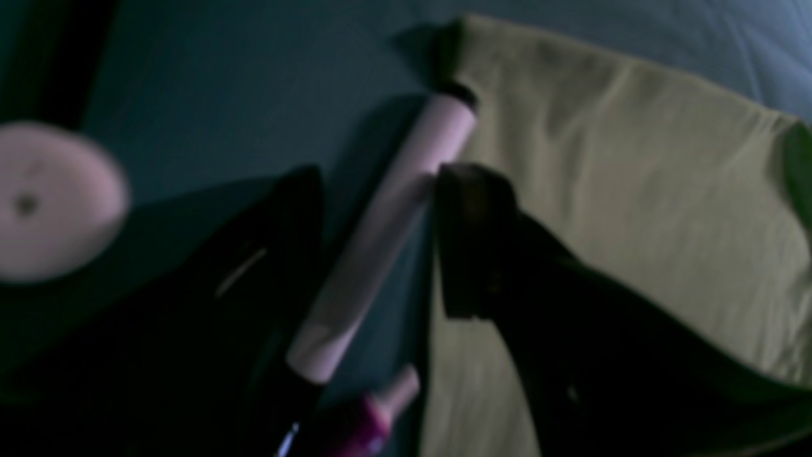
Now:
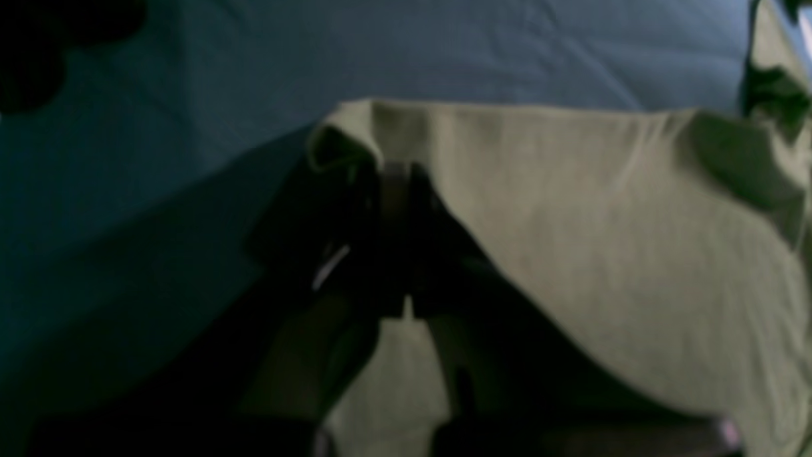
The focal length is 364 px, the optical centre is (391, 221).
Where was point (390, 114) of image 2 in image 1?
[583, 49]
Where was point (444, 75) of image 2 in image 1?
[628, 22]
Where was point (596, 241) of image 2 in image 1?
[691, 208]
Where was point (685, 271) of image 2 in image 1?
[744, 254]
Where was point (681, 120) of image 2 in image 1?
[786, 123]
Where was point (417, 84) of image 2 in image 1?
[606, 25]
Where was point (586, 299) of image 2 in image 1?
[668, 253]
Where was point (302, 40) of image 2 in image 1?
out of view
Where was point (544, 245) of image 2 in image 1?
[655, 199]
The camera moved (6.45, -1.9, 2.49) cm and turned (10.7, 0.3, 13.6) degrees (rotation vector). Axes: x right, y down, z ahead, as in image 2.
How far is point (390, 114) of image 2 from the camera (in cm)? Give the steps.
In image 1: (583, 49)
Lens distortion: small
With the camera's turn undone = (583, 49) rotated by (-10.7, -0.3, -13.6) degrees = (532, 90)
Shift in x = 532 - 390 = 142 px
Pixels from centre = 532 - 391 = 141 px
Depth = (focal length * move right - pixels from centre * move ahead) / shift = (364 * 6.45 - 141 * 2.49) / 142 = (2347.8 - 351.09) / 142 = 1996.71 / 142 = 14.1 cm
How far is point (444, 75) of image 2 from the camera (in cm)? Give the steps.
In image 1: (628, 22)
Lens distortion: small
With the camera's turn undone = (628, 22) rotated by (-10.7, -0.3, -13.6) degrees = (564, 59)
Shift in x = 564 - 444 = 120 px
Pixels from centre = 564 - 391 = 173 px
Depth = (focal length * move right - pixels from centre * move ahead) / shift = (364 * 6.45 - 173 * 2.49) / 120 = (2347.8 - 430.77) / 120 = 1917.03 / 120 = 16.0 cm
